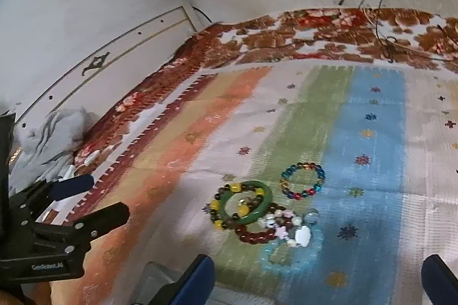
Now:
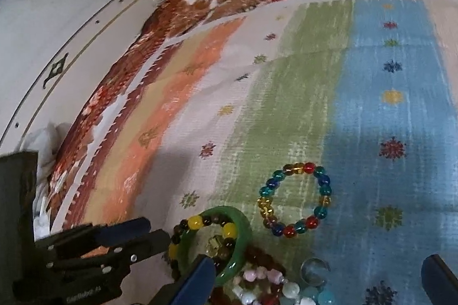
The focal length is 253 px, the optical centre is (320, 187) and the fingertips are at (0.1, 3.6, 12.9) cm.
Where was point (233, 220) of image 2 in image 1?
[263, 187]
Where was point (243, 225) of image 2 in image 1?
[268, 191]
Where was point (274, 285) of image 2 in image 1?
[286, 218]
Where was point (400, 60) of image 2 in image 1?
[376, 113]
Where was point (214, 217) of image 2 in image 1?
[249, 185]
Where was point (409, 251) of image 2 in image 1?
[366, 209]
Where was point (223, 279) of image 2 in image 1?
[252, 216]
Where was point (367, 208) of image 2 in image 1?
[344, 187]
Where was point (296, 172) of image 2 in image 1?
[304, 167]
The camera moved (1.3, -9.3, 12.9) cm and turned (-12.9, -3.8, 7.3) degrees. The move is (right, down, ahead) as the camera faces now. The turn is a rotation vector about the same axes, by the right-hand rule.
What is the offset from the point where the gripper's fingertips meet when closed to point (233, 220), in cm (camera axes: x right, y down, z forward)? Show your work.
Match in image 1: (263, 187)
Lens distortion: small
Without the rotation = (263, 187) rotated by (12.9, 3.8, -7.3) degrees = (276, 136)
Parallax in y = 136 - 220 = -84 px
Pixels from centre = 136 - 187 = -51 px
Depth = (focal length * move down - pixels from centre * move ahead) / parallax = (253 * (-9.3) - (-51) * 12.9) / (-84) = (-2352.9 - (-657.9)) / (-84) = -1695 / (-84) = 20.2 cm
Right of the camera: about -7.2 cm
Down from the camera: about 2.7 cm
Offset = (right, down, depth) - fingertips = (-7.2, 2.7, 20.2) - (0.1, 3.6, 12.9) = (-7.3, -0.9, 7.3) cm
Would closing now pinch that exact spot? no
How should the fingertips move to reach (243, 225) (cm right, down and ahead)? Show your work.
Match in image 1: (268, 191)
Lens distortion: small
Without the rotation = (268, 191) rotated by (12.9, 3.8, -7.3) degrees = (282, 139)
Parallax in y = 139 - 225 = -86 px
Pixels from centre = 139 - 187 = -48 px
Depth = (focal length * move down - pixels from centre * move ahead) / parallax = (253 * (-9.3) - (-48) * 12.9) / (-86) = (-2352.9 - (-619.2)) / (-86) = -1733.7 / (-86) = 20.2 cm
Right of the camera: about -6.4 cm
Down from the camera: about 3.1 cm
Offset = (right, down, depth) - fingertips = (-6.4, 3.1, 20.2) - (0.1, 3.6, 12.9) = (-6.5, -0.5, 7.3) cm
Would closing now pinch that exact spot? no
